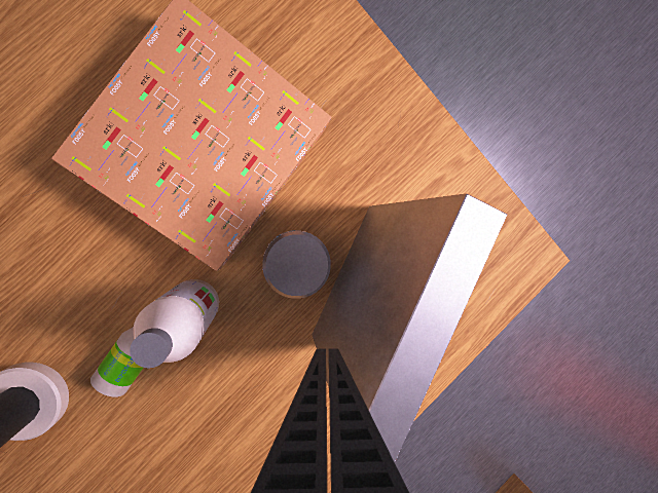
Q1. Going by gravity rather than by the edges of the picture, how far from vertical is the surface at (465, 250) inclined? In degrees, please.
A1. Around 90 degrees

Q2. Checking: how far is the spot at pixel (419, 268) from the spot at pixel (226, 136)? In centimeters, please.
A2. Around 25.5 cm

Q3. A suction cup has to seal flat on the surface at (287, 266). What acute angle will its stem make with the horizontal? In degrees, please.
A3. Around 90 degrees

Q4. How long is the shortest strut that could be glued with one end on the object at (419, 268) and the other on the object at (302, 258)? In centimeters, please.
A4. Around 1.8 cm

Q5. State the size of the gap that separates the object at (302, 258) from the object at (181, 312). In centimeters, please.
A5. Around 6.7 cm

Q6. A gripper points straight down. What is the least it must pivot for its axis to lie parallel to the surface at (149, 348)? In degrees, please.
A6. Around 90 degrees

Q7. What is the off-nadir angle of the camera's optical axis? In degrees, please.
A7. Around 10 degrees

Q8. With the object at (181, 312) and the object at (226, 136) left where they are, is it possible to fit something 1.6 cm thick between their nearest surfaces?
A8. Yes

